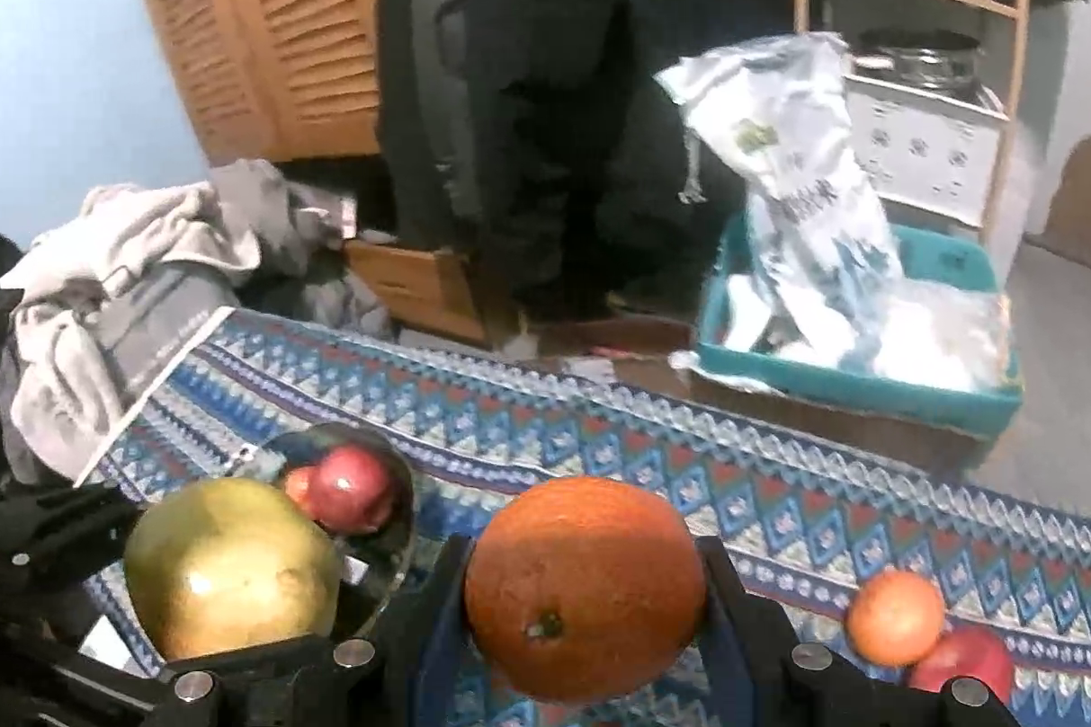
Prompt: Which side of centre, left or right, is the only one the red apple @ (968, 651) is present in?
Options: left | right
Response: right

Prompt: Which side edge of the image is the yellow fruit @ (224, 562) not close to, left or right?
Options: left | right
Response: right

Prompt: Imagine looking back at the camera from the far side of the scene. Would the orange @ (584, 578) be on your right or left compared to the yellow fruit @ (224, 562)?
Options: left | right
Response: left

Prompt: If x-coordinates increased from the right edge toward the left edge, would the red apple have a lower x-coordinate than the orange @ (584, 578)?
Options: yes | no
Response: yes

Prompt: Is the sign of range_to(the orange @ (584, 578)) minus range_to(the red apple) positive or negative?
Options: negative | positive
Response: negative

